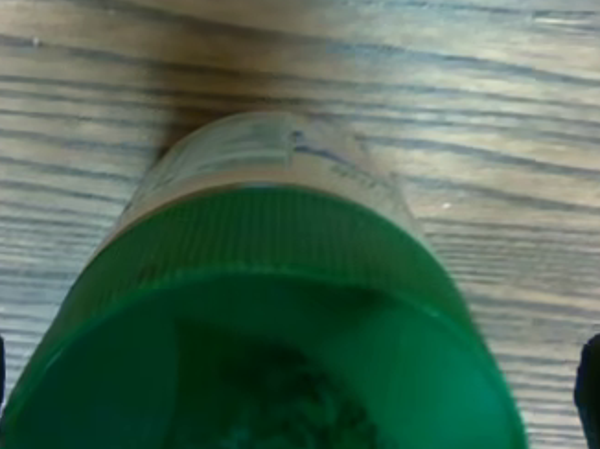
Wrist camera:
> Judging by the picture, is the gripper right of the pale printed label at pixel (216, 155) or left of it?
right
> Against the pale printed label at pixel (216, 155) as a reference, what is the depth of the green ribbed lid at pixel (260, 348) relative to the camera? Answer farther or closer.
closer
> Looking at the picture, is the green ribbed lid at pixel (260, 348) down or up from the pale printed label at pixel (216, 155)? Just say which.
down
